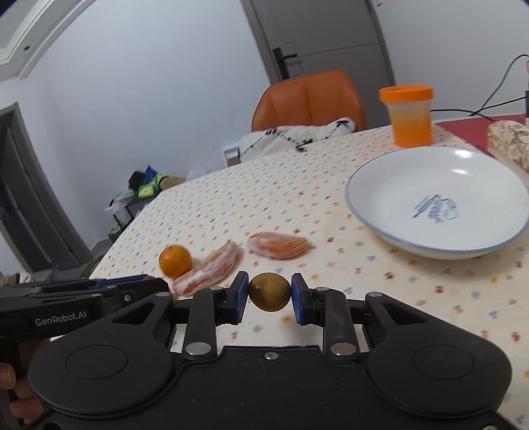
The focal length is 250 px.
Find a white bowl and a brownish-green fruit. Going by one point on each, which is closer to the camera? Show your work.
White bowl: at (438, 202), depth ≈ 22.8 cm
Brownish-green fruit: at (268, 290), depth ≈ 12.3 cm
Depths: 12.3 < 22.8
Closer to the camera: brownish-green fruit
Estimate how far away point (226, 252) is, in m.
0.259
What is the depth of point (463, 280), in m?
0.148
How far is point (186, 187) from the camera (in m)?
0.570
